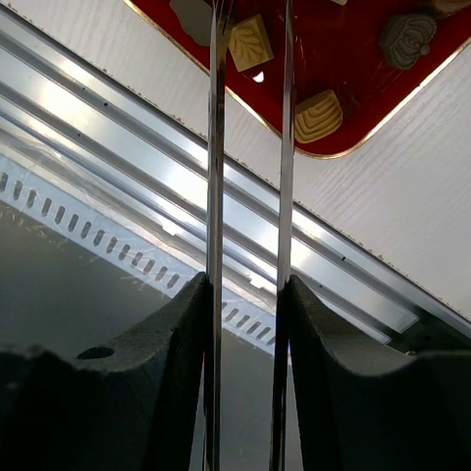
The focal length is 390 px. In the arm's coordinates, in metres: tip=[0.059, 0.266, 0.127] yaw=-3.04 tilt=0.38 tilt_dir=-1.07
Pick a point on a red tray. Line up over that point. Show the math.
Red tray: pixel (339, 56)
Spot straight below the gripper: (278, 173)
Error right in the picture ≈ 0.030 m
Error up in the picture ≈ 0.071 m
Picture right, in the arm's axes = (cos(yaw), sin(yaw)) = (cos(-3.04), sin(-3.04)) = (-0.995, -0.101)
Picture up, in the arm's axes = (-sin(yaw), cos(yaw)) = (0.101, -0.995)
Move = error right × picture right + error up × picture up = 0.030 × (-0.995, -0.101) + 0.071 × (0.101, -0.995) = (-0.023, -0.074) m
Goal = tip + move = (0.059, 0.266) + (-0.023, -0.074) = (0.036, 0.192) m
Distance to move = √((-0.023)² + (-0.074)²) = 0.077 m
Lined up to begin with (within 0.02 m)? 0.077 ≥ 0.02, so no
